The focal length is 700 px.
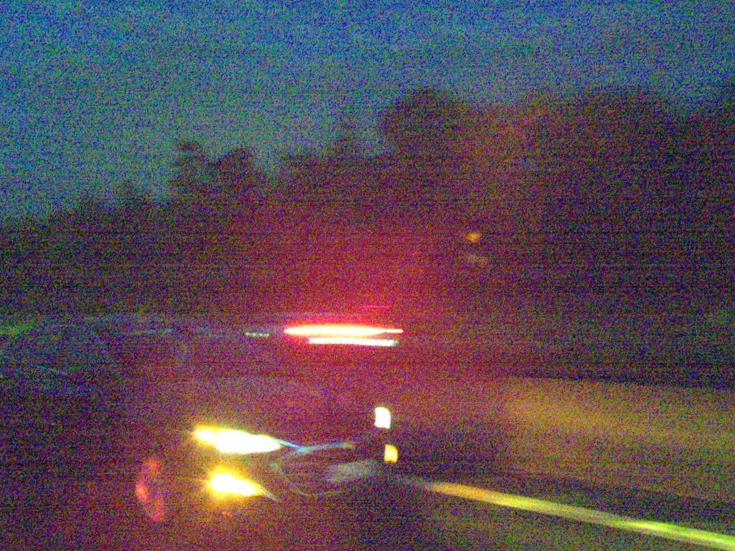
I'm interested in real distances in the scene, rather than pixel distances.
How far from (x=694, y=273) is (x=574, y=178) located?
6243 millimetres

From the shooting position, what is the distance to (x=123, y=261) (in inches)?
2271

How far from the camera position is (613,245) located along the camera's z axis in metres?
28.7

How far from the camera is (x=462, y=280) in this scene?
35946 millimetres

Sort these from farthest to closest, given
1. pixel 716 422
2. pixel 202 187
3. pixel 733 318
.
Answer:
pixel 202 187
pixel 733 318
pixel 716 422

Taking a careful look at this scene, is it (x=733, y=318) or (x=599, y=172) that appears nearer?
(x=733, y=318)

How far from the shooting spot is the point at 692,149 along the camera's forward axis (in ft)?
93.7

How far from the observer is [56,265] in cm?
6150

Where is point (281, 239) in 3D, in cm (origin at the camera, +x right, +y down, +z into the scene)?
(-530, -215, 4258)

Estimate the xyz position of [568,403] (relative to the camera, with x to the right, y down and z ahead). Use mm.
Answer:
(1872, 1167, 6488)

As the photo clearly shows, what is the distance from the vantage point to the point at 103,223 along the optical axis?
63351 millimetres

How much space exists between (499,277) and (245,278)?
1746cm

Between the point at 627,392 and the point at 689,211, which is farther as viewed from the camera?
the point at 689,211

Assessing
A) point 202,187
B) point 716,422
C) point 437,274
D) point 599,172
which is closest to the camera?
point 716,422

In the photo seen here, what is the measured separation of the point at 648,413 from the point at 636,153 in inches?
1025

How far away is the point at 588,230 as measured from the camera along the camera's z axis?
30.2m

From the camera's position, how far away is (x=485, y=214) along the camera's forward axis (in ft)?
101

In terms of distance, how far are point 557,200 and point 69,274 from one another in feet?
144

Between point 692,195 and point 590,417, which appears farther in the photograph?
point 692,195

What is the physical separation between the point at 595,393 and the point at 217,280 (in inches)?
1582

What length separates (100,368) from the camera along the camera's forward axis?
725 cm

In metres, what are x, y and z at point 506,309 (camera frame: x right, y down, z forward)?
(6.43, 1.54, 32.37)

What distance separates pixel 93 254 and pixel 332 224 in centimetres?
3217
